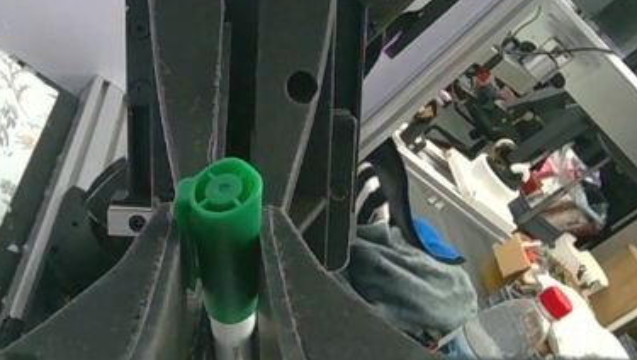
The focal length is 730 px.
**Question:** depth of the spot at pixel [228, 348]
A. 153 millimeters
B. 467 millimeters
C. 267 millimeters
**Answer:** A

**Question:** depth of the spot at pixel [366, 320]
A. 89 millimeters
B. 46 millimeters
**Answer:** A

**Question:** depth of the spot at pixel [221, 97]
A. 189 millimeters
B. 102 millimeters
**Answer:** A

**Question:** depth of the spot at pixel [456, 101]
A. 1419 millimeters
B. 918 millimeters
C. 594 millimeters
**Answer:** A

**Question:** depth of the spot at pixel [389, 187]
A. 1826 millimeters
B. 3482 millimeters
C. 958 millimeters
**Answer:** C

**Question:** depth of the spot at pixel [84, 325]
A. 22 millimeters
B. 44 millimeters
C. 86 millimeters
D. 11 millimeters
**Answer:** C

